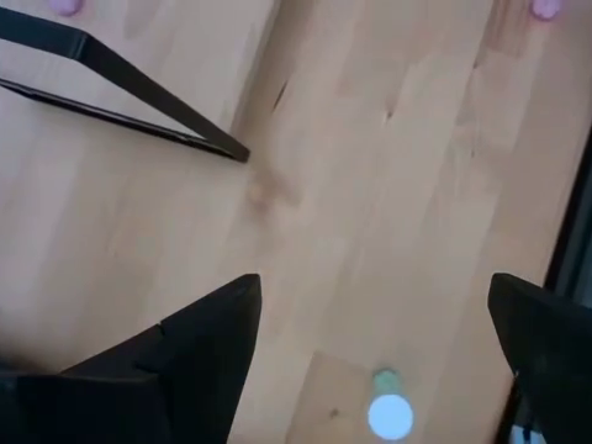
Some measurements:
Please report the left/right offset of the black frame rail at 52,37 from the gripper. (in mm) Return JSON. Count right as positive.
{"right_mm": -111}
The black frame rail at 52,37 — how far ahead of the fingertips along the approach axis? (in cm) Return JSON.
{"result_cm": 5.7}
